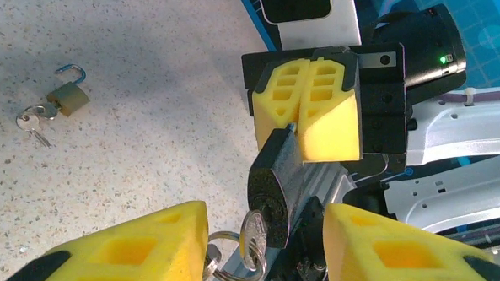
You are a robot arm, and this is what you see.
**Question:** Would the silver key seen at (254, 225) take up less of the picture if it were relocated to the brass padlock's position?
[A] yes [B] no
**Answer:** [A] yes

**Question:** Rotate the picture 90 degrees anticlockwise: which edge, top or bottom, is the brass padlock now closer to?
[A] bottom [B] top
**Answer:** [A] bottom

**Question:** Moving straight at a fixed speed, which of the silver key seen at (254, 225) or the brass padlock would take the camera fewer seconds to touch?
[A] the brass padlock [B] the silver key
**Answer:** [B] the silver key

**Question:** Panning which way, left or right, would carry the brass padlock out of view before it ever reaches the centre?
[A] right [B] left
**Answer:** [A] right

